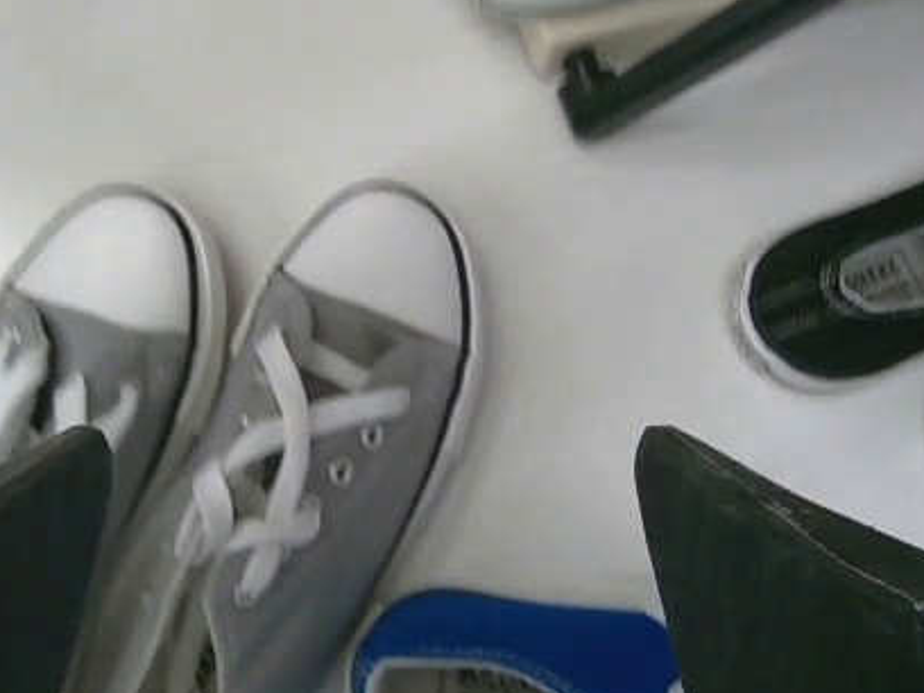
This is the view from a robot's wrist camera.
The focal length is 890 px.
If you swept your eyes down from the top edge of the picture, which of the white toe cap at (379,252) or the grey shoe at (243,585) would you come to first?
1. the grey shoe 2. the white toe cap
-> 2
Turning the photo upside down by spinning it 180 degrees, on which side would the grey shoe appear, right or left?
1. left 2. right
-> 2
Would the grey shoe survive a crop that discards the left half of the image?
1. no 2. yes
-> 1
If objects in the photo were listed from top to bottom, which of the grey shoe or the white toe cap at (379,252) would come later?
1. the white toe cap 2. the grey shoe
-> 2
